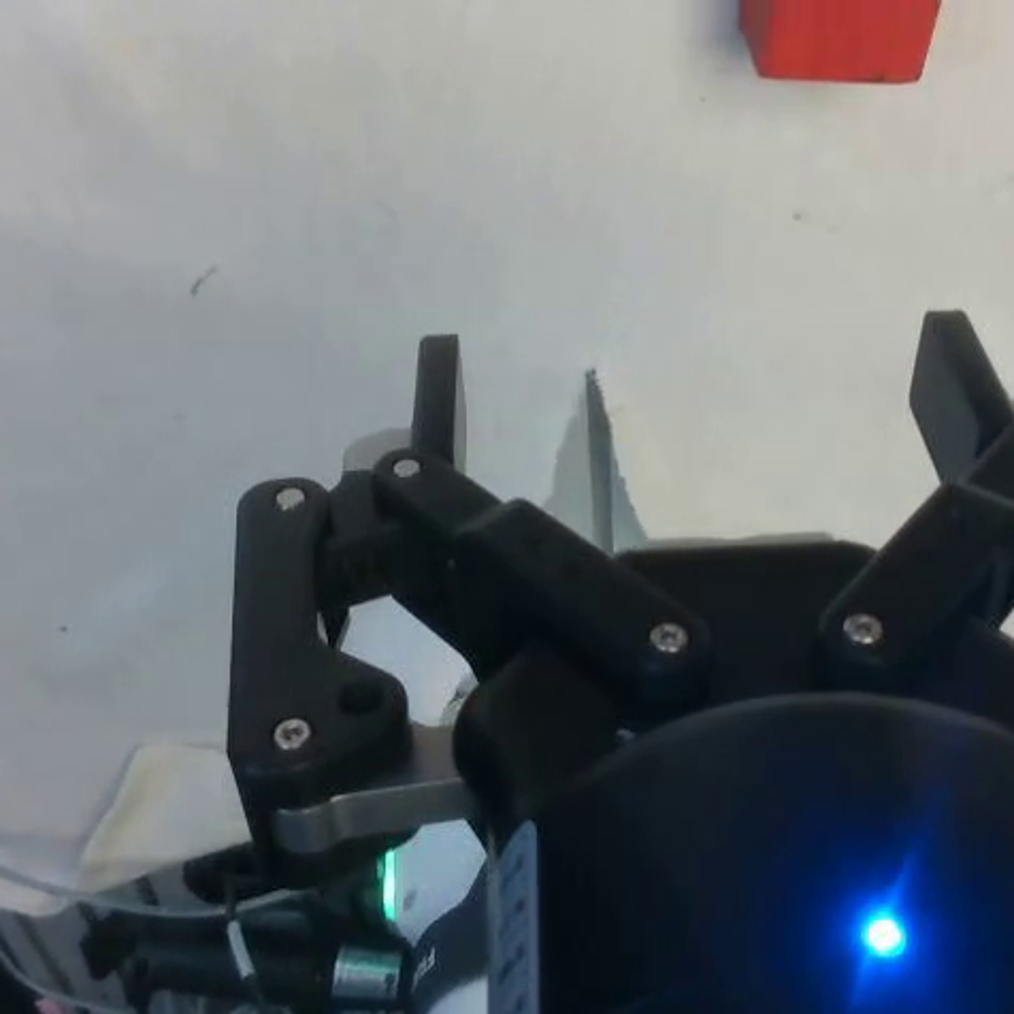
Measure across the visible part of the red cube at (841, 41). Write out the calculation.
Actual size ≈ 5.3 cm
Opposite edges: (748, 41), (929, 41)
Size in pixels = 929 - 748 = 181 px
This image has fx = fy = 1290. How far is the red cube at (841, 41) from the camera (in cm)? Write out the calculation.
Depth = focal length * actual size / size in pixels = 1290 * 5.3 / 181 = 37.8 cm
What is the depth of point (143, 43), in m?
0.434
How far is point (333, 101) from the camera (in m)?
0.449
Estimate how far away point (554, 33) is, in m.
0.434
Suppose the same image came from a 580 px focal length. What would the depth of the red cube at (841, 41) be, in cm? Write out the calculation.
Depth = focal length * actual size / size in pixels = 580 * 5.3 / 181 = 17.0 cm
